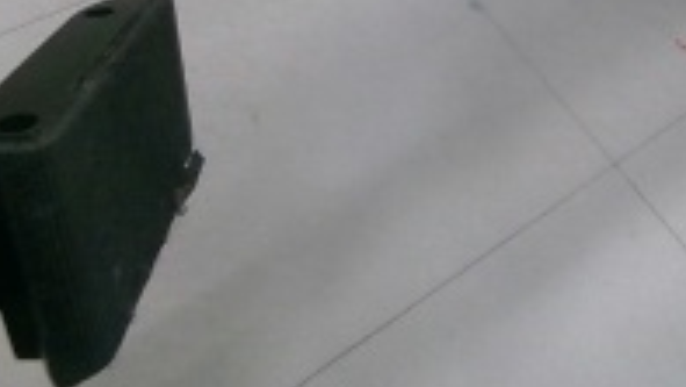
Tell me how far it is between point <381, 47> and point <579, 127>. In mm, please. About 48 mm
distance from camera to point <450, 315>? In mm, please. About 144 mm
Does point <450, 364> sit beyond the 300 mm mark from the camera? No
